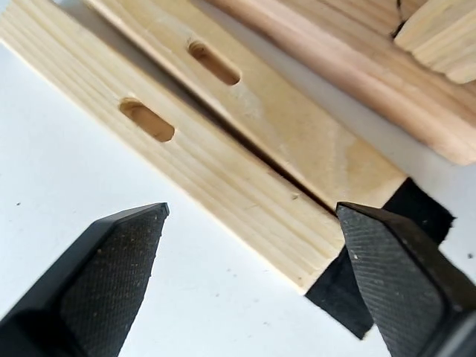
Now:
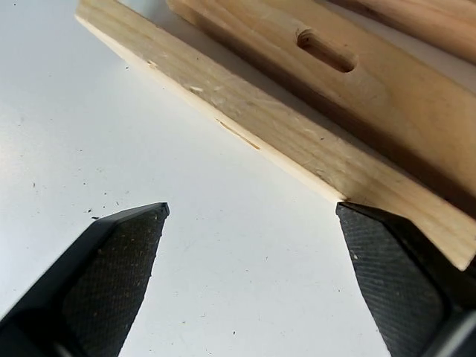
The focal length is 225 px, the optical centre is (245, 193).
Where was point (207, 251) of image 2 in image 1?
hidden
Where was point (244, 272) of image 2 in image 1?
hidden
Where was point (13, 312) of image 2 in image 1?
on the gripper
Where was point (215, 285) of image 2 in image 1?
hidden
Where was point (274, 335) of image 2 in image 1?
[138, 337]
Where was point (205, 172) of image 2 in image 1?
[92, 160]
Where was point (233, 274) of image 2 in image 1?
hidden
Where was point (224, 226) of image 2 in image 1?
hidden
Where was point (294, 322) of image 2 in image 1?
[160, 324]
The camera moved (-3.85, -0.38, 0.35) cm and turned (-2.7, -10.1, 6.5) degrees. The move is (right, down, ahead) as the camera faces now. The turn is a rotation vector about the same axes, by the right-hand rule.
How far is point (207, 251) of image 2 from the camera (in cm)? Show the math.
Match in image 1: hidden, so can't triangulate
Depth by eye ≈ 12.7 cm
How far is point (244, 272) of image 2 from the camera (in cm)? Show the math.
Match in image 1: hidden, so can't triangulate
Depth by eye ≈ 12.2 cm
